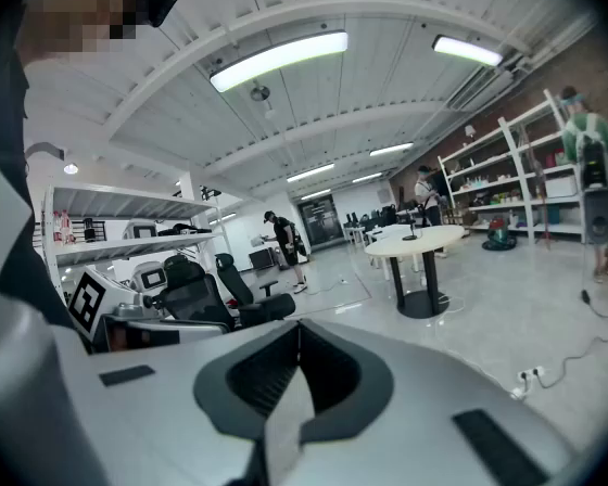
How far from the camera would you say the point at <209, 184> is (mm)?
2921 mm

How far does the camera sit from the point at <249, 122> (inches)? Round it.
77 in

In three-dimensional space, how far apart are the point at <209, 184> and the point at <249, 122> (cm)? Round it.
158 cm

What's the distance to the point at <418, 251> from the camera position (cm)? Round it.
103 cm

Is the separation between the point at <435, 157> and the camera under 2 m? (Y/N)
N

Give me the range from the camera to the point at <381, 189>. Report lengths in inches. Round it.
197 in

